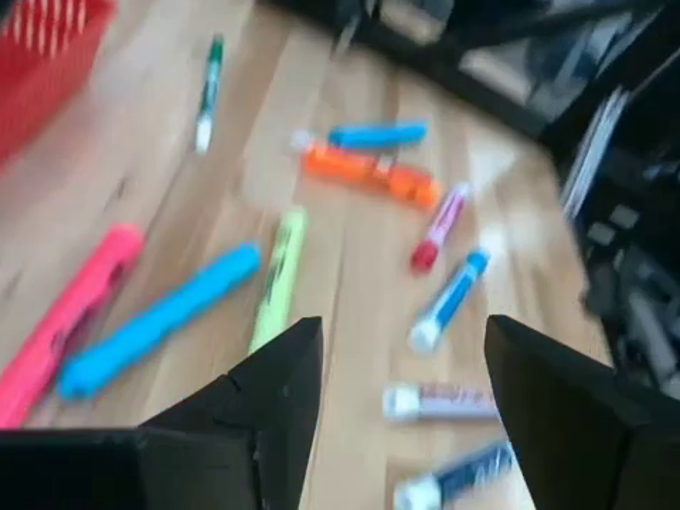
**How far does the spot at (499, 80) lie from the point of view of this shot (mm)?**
Approximately 623 mm.

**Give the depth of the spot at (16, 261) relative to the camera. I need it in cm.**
Approximately 23.4 cm.

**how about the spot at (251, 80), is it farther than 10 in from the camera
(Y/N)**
Y.

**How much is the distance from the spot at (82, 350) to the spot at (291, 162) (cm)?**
Approximately 20.2 cm.

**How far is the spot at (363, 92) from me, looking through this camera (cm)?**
Approximately 47.4 cm.

